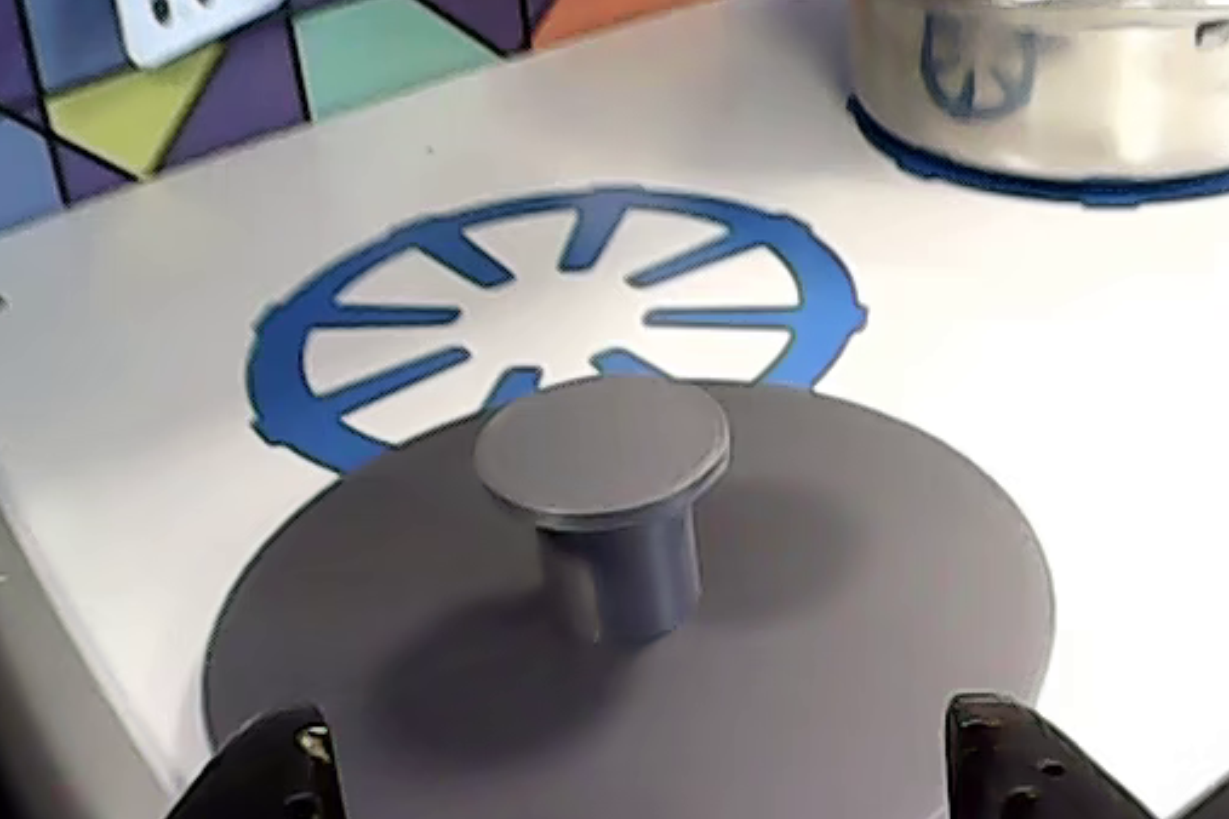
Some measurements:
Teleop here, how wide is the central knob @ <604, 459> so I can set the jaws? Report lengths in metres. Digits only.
0.02
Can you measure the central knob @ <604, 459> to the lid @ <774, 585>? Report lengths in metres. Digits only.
0.03
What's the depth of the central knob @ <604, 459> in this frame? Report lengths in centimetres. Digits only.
16
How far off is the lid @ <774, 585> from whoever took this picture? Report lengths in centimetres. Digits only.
18
